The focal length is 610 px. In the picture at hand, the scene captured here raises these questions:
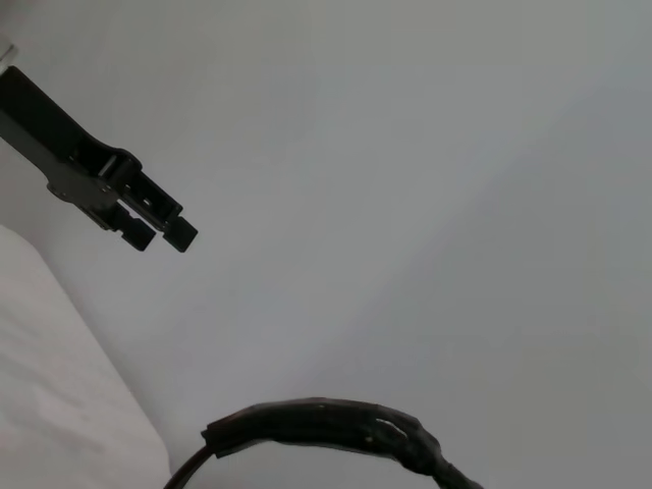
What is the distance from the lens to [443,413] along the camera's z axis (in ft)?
1.475

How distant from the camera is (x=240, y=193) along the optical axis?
2.025 feet

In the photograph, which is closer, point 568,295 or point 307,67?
point 568,295

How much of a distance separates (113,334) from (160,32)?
35.9 cm

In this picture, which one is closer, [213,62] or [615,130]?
[615,130]

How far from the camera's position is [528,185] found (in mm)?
505

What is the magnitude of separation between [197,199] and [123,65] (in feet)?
0.725

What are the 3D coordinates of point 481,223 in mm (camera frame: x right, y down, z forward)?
(122, -18, 508)

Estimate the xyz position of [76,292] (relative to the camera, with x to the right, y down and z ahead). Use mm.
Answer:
(-266, 49, 647)

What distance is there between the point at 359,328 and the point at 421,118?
205 mm

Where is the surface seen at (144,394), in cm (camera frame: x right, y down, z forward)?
(-17.4, 13.7, 57.2)

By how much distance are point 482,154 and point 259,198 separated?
0.216m

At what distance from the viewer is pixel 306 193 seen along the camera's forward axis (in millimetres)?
590

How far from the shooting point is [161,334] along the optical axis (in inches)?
23.24

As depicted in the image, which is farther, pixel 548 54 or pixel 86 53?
pixel 86 53

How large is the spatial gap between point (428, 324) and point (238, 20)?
1.365 feet

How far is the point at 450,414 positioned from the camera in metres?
0.447

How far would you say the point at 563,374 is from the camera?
0.426 m

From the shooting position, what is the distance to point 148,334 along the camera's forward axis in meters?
0.596

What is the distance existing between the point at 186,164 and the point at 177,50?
0.497ft

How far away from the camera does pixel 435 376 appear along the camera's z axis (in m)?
0.466
